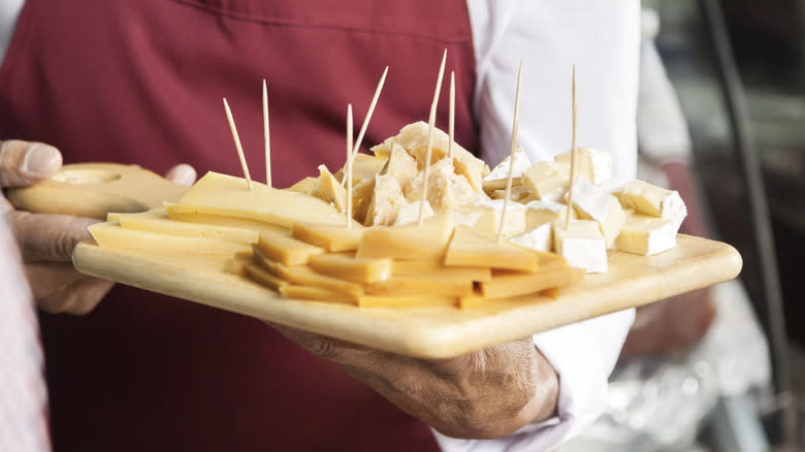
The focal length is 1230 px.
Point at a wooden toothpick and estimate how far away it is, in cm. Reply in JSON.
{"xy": [512, 155], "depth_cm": 47.3}
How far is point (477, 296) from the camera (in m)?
0.44
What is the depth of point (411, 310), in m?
0.43
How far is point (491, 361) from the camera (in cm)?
55.1
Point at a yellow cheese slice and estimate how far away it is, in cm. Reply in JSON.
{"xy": [256, 202], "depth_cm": 49.2}
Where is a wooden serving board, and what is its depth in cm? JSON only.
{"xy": [424, 322], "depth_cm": 41.9}
